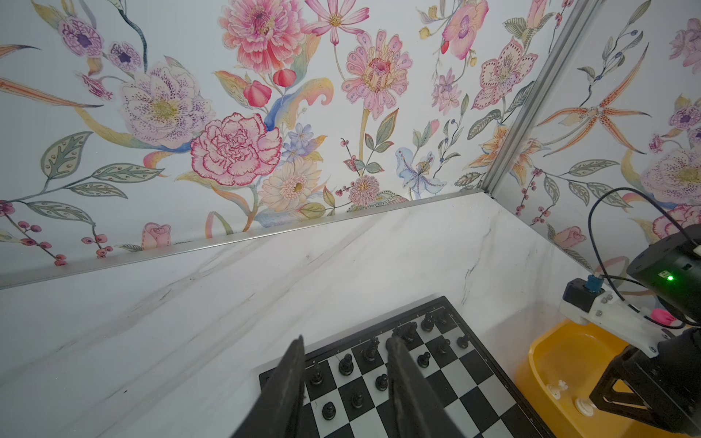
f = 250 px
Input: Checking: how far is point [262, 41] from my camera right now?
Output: 378 mm
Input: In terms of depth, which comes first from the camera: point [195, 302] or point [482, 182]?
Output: point [195, 302]
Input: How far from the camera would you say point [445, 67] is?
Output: 537 mm
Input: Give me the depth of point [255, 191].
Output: 512 mm
